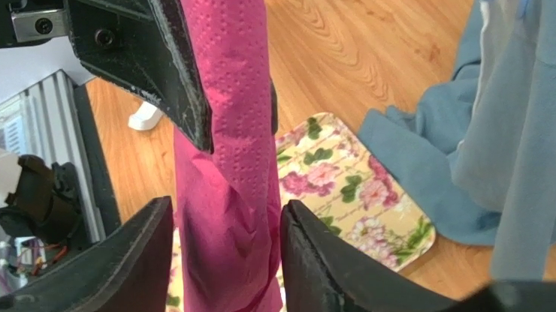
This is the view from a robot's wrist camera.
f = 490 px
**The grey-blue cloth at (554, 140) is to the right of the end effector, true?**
Yep.

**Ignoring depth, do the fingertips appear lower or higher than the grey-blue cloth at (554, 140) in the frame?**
Lower.

